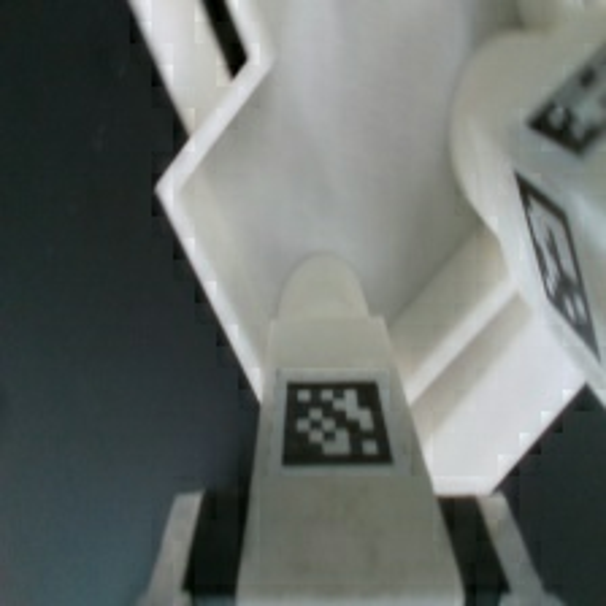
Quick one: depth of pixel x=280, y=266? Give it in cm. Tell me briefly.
Pixel x=280, y=266 appears at a camera distance of 14.6 cm.
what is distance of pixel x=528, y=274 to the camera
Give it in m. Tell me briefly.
From the lens, pixel x=528, y=274 is about 0.104 m away.
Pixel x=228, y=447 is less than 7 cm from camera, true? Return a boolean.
false
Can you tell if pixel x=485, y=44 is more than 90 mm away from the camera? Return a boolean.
true
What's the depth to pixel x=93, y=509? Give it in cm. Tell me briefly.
Pixel x=93, y=509 is at a depth of 16.6 cm.
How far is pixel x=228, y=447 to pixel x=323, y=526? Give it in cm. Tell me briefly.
The distance of pixel x=228, y=447 from pixel x=323, y=526 is about 10.4 cm.
